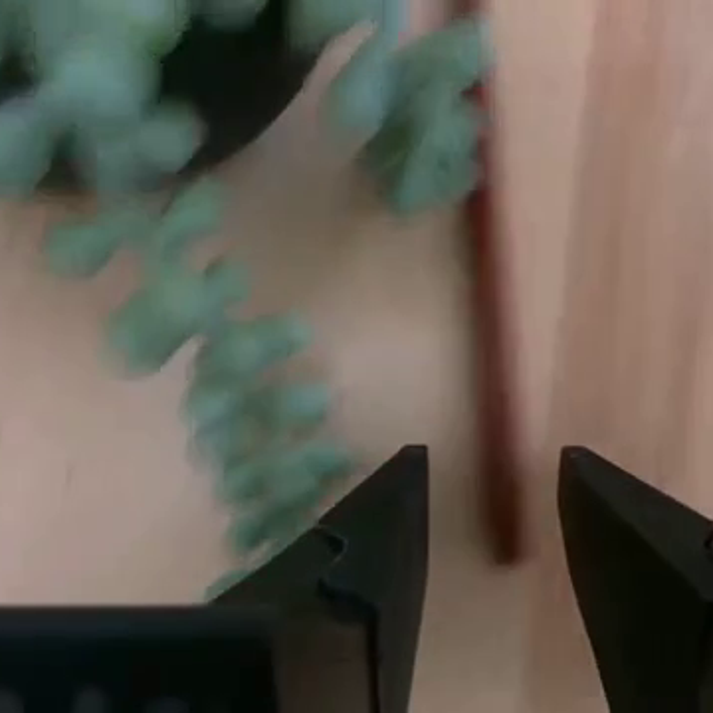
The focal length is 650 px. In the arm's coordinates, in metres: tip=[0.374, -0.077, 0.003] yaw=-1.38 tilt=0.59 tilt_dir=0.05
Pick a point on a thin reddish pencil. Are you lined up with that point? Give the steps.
Thin reddish pencil: at (490, 377)
Where the gripper would land: (492, 473)
Offset right in the image ≈ -0.001 m
Offset up in the image ≈ 0.018 m
Image right, in the arm's axes = (cos(yaw), sin(yaw)) = (cos(-1.38), sin(-1.38)) = (0.190, -0.982)
Image up, in the arm's axes = (-sin(yaw), cos(yaw)) = (0.982, 0.190)
Move = offset right * image right + offset up * image up = -0.001 * (0.190, -0.982) + 0.018 * (0.982, 0.190) = (0.017, 0.004) m
Target = tip + move = (0.374, -0.077) + (0.017, 0.004) = (0.391, -0.073) m
Distance to move = sqrt(0.017^2 + 0.004^2) = 0.017 m
Lined up (within 0.02 m)? 0.017 < 0.02, so yes
